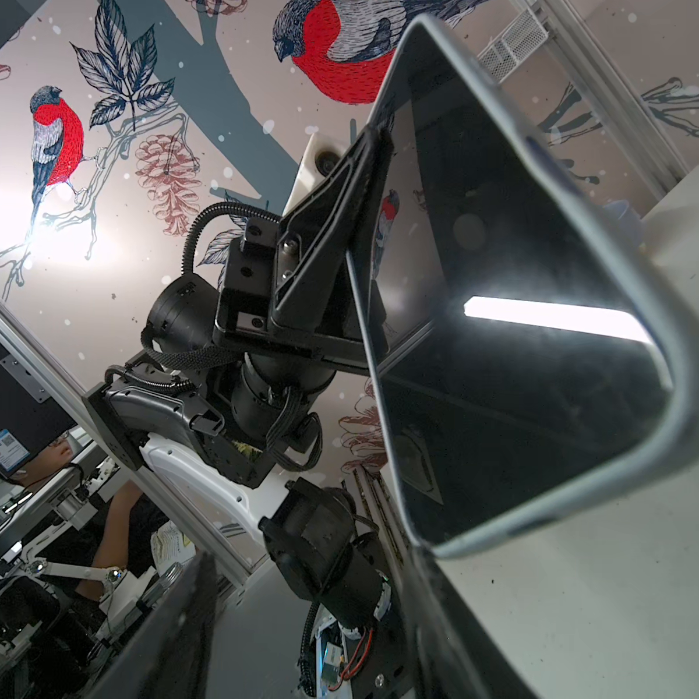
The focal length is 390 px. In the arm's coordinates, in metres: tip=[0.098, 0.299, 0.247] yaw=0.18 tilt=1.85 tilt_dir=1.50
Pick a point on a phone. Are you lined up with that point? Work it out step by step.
Phone: at (511, 303)
Going straight down, the gripper lands: below the image
Gap right in the image ≈ 0.067 m
Gap up in the image ≈ -0.017 m (measured in the arm's xy plane; from this camera angle, the point appears above the landing spot)
Image right, in the arm's axes = (cos(yaw), sin(yaw)) = (cos(0.18), sin(0.18)) = (0.984, 0.179)
Image up, in the arm's axes = (-sin(yaw), cos(yaw)) = (-0.179, 0.984)
Move = gap right · image right + gap up · image up = 0.067 · (0.984, 0.179) + (-0.017) · (-0.179, 0.984) = (0.069, -0.005) m
Target = tip + move = (0.098, 0.299) + (0.069, -0.005) = (0.167, 0.294) m
Length of the move = √(0.069² + (-0.005)²) = 0.069 m
Lined up (within 0.02 m)? 0.069 ≥ 0.02, so no
